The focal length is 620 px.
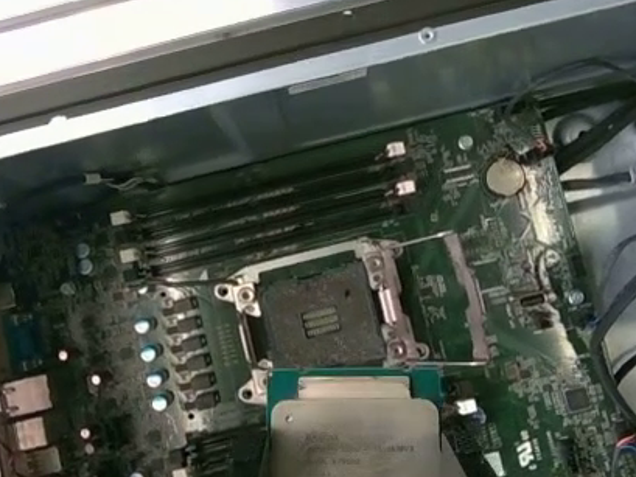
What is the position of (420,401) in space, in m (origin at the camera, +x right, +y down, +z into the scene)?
(0.026, 0.042, 0.158)

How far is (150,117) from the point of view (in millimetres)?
187

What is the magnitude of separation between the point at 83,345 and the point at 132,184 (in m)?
0.09

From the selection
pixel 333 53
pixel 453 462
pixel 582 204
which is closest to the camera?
pixel 453 462

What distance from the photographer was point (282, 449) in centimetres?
15.8

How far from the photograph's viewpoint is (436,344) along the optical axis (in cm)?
32.8

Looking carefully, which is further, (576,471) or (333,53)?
(576,471)

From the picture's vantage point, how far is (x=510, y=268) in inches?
12.95

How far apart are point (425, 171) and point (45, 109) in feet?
0.67

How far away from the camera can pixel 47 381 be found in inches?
11.98

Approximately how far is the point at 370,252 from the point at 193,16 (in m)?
0.18

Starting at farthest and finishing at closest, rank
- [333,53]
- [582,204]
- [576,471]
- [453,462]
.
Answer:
[582,204], [576,471], [333,53], [453,462]

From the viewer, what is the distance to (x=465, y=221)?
0.33 m

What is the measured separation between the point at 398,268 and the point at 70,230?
0.18 meters

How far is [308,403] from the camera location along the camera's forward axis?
0.522 ft

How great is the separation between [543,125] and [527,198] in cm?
4.1

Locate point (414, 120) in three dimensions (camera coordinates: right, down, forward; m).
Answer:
(0.052, -0.063, 0.330)

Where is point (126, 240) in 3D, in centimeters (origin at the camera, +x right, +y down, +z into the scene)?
(-9.9, 0.1, 32.0)

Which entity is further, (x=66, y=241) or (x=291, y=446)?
(x=66, y=241)

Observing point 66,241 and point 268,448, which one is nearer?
point 268,448

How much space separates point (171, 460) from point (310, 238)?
132mm

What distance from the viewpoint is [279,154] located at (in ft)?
1.08

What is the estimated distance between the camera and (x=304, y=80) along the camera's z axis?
187mm
